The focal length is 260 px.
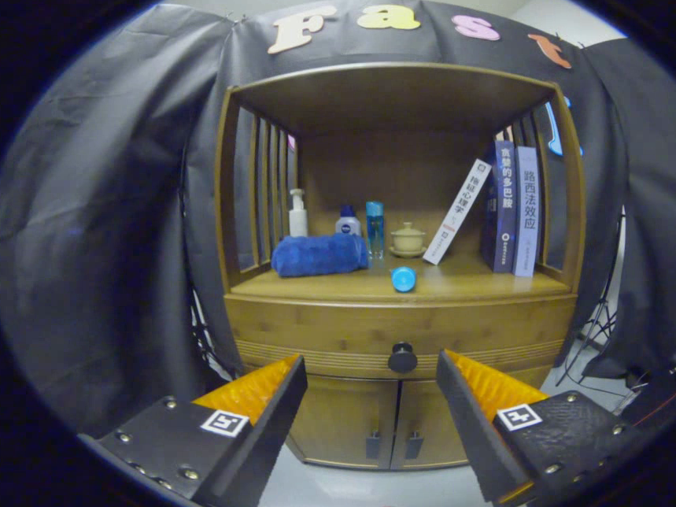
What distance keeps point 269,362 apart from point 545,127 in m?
1.021

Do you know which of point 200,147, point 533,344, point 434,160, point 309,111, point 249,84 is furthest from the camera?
point 200,147

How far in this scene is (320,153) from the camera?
2.113 feet

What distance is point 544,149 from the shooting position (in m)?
0.322

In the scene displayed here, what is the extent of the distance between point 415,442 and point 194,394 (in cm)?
72.4

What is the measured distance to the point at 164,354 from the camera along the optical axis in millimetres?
626

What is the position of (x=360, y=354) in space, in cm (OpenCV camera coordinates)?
(2.8, 16.4, 33.8)

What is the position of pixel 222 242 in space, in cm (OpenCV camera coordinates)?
(-18.0, -2.1, 37.2)

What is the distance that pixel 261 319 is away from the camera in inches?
14.13

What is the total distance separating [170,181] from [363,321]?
0.732m

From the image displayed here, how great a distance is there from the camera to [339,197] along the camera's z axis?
2.154ft

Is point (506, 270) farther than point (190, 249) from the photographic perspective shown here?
No

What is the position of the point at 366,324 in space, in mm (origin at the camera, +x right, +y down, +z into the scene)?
(36, 108, 328)

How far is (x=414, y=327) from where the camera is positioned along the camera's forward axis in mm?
316

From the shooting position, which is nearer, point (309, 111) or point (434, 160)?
point (309, 111)

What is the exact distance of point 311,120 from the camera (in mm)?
517

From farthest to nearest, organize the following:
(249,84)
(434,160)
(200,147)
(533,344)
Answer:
(200,147) > (434,160) > (249,84) > (533,344)

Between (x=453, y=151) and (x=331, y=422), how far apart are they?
0.765 m

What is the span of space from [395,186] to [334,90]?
13.03 inches

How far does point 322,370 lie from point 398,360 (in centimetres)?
12.6

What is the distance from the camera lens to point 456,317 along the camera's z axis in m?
0.302

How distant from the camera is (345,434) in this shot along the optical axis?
0.386 m

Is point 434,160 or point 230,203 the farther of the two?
point 434,160
